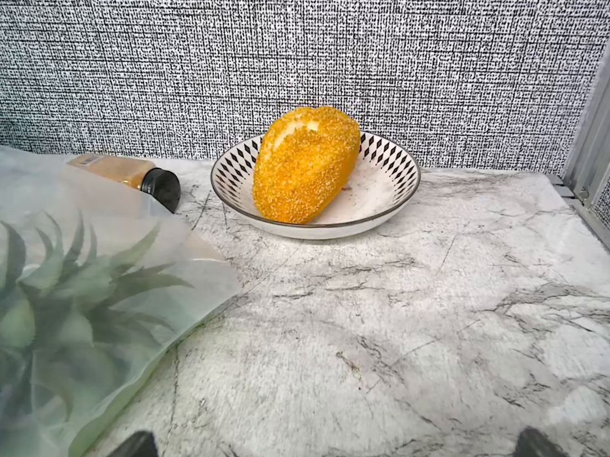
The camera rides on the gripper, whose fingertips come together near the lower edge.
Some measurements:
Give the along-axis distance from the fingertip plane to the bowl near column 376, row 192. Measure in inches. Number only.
12.4
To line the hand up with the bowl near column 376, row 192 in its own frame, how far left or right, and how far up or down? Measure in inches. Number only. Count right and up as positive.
(+1.6, -1.7)
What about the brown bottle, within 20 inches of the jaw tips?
Yes
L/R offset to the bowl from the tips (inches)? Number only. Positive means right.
+1.6
